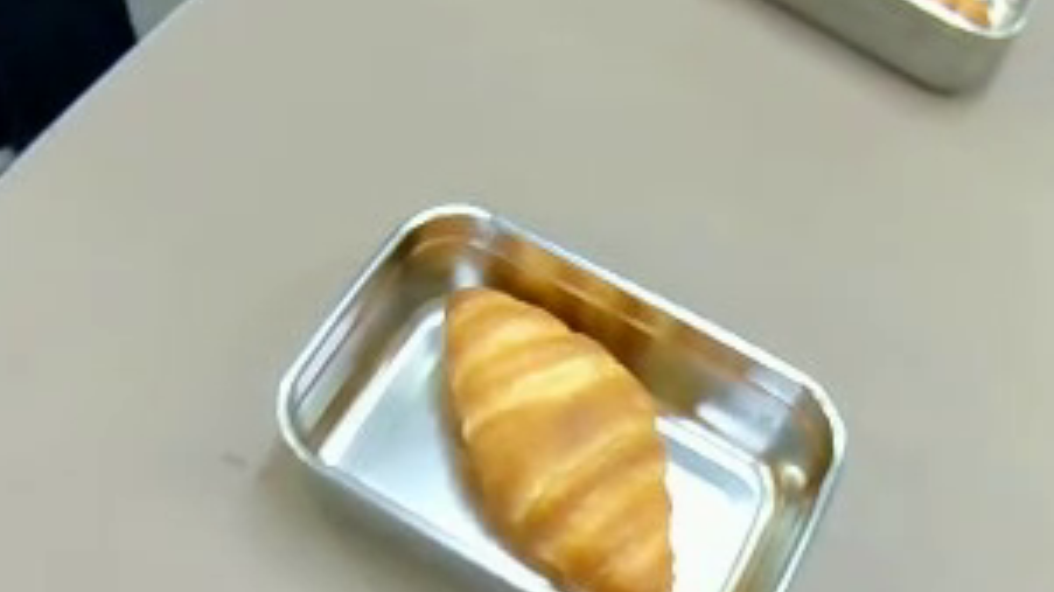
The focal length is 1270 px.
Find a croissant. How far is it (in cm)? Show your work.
Location: (565, 457)
Opposite edges: (469, 475), (656, 431)
Size in the image = sqrt((656 - 469)^2 + (475 - 431)^2) = 192 px
True size: about 7.0 cm
Depth = focal length * true size / size in the image = 1270 * 7.0 / 192 = 46.3 cm
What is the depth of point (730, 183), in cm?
56.8
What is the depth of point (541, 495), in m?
0.445
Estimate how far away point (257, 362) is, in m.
0.498
